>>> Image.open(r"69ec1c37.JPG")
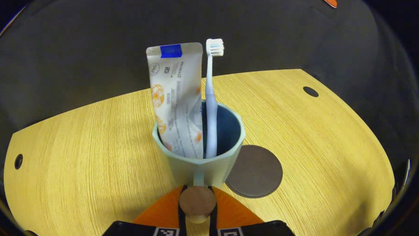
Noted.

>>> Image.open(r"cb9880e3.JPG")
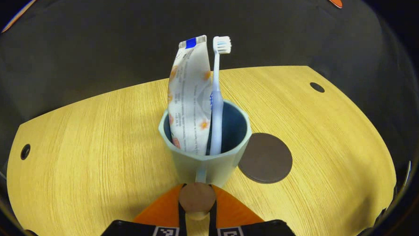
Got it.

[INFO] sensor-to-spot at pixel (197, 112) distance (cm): 12.0
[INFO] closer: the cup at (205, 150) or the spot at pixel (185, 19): cup at (205, 150)
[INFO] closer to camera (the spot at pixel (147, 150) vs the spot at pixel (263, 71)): spot at pixel (147, 150)
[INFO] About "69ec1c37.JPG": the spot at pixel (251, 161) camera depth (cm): 26.5
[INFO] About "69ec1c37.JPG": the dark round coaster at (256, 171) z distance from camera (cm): 25.1
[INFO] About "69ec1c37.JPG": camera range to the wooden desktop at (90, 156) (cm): 23.4
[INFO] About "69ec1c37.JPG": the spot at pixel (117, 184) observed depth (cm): 20.6
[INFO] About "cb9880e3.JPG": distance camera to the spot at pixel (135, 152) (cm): 26.3
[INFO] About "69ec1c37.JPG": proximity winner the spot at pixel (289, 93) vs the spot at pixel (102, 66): spot at pixel (102, 66)
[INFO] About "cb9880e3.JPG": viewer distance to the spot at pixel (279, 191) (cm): 22.5
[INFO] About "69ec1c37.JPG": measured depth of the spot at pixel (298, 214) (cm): 18.6
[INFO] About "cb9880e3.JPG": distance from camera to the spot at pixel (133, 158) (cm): 25.4
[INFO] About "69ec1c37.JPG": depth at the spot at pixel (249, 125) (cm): 33.2
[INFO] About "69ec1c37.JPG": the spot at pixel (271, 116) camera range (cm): 36.3
